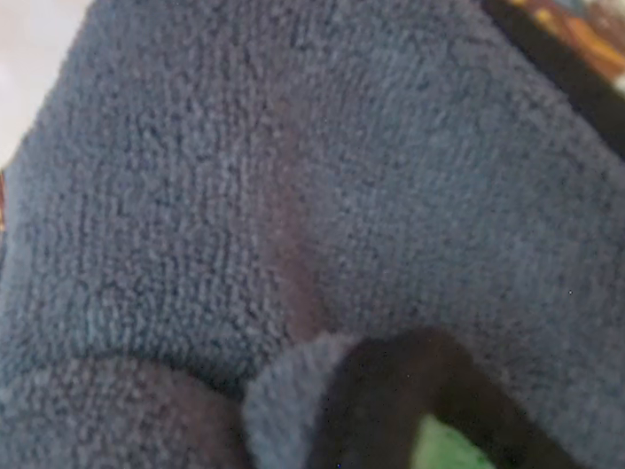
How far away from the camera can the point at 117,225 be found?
7.3 cm

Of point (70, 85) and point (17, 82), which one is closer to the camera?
point (70, 85)

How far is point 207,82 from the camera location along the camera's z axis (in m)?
0.081

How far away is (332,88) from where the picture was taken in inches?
3.52

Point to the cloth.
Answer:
(277, 160)

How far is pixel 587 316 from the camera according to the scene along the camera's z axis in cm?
9.3

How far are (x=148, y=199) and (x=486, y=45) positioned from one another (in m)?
0.051

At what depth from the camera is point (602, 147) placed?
10.0 centimetres

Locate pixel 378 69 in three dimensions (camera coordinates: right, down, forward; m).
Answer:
(0.007, -0.020, 0.091)

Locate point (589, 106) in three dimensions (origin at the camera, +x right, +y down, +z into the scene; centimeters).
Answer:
(3.5, -1.6, 10.3)

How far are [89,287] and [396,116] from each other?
4.8 cm

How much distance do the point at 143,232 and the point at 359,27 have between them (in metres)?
0.040

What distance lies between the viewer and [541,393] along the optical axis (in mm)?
90

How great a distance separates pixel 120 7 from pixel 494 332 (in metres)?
0.065

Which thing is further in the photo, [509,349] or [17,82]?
[17,82]

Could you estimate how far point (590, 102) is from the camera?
103mm

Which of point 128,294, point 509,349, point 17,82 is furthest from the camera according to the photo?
point 17,82

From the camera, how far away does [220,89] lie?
81 millimetres
